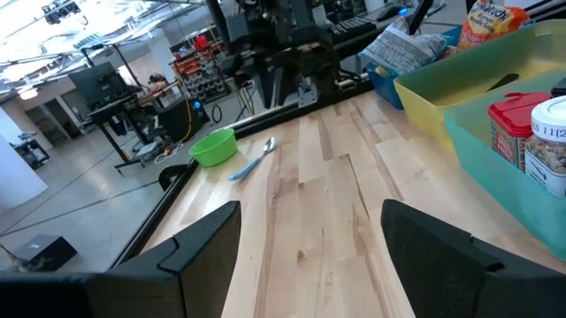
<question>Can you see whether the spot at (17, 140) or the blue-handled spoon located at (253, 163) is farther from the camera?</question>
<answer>spot at (17, 140)</answer>
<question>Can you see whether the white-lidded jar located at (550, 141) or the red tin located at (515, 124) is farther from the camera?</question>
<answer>red tin</answer>
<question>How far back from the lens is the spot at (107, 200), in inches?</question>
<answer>142.8</answer>
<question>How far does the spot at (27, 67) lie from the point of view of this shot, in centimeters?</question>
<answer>452.2</answer>
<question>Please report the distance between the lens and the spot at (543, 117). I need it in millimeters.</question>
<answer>186</answer>
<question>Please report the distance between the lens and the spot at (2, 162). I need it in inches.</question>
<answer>159.9</answer>
